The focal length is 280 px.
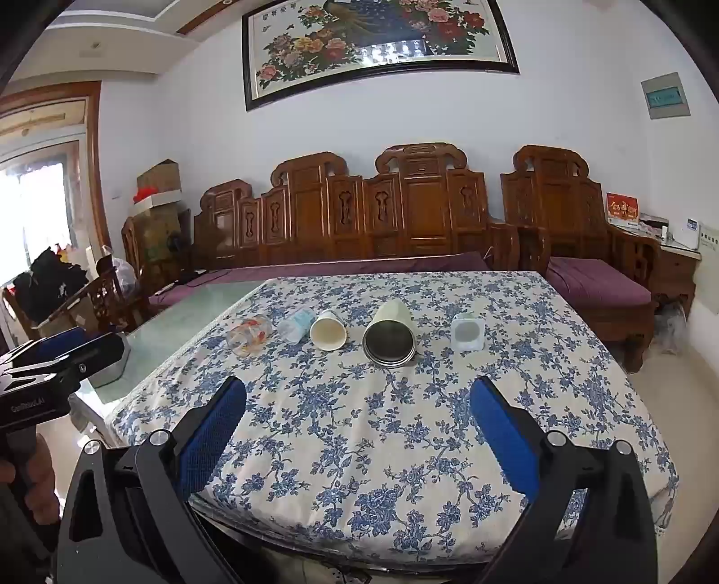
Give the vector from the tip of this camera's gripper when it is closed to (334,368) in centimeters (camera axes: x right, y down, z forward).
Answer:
(-4.5, 8.4, 36.7)

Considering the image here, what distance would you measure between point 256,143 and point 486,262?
1.680m

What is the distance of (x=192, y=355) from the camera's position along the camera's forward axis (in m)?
0.571

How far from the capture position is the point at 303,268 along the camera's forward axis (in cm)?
158.9

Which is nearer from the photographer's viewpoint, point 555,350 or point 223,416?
point 223,416

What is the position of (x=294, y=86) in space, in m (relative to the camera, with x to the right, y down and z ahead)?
(-0.419, -1.430, 1.380)

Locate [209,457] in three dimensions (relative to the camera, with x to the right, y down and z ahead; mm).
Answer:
(-51, 53, 74)

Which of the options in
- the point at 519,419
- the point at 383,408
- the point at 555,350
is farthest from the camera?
the point at 555,350

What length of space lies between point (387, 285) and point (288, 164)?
1.258 m

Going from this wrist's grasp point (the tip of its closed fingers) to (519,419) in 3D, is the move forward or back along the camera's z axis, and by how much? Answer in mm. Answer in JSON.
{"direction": "back", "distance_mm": 53}

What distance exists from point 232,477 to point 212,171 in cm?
219.8

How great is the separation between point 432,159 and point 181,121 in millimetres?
2132

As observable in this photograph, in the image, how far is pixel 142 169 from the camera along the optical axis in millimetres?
1937

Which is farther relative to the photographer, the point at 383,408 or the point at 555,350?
the point at 555,350

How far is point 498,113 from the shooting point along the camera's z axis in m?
1.186

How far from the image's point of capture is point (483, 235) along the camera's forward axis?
1386 millimetres

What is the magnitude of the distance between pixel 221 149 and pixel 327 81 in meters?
0.958

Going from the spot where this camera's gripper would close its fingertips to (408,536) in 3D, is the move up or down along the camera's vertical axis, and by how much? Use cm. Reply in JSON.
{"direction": "down", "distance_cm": 20.0}

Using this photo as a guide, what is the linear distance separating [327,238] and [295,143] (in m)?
0.703

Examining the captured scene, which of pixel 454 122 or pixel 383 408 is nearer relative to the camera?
pixel 383 408

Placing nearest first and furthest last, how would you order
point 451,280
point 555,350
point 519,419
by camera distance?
point 519,419, point 555,350, point 451,280

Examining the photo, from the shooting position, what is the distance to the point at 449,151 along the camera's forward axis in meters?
1.329

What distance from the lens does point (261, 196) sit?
1.725 metres

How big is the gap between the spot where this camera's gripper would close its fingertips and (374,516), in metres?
0.217

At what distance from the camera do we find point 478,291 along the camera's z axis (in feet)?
2.358

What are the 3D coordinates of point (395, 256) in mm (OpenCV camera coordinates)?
(213, -260, 1549)

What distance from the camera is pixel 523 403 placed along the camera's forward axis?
33.9 centimetres
